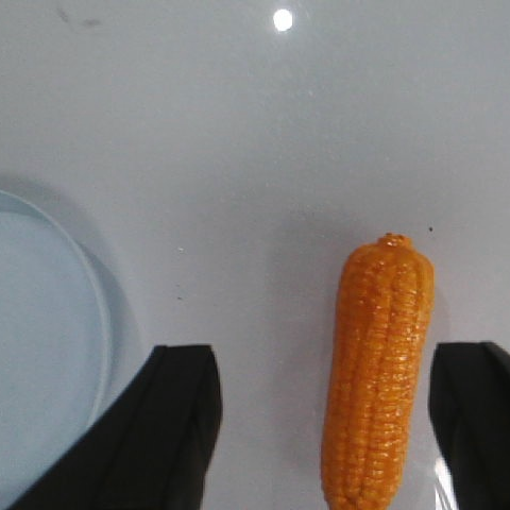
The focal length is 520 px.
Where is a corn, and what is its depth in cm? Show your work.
Pixel: (385, 300)
Endpoints: (332, 368), (416, 377)
Apparent span = √((416 − 332)² + (377 − 368)²) = 84 px
True span ≈ 3.7 cm
Distance = focal length × true span / apparent span = 520 × 3.7 / 84 = 22.9 cm
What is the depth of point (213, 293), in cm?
28.9
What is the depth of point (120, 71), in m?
0.309
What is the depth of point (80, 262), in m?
0.300
